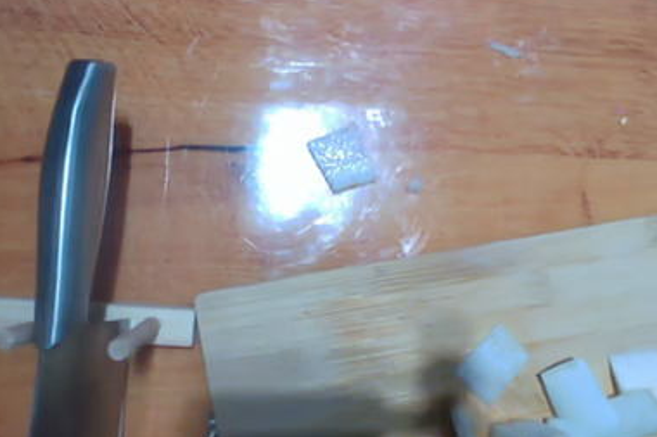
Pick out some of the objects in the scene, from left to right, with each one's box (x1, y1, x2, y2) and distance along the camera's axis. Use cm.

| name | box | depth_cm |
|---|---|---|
| white food piece | [308, 124, 377, 193] | 41.2 |
| white food piece | [455, 325, 529, 404] | 40.0 |

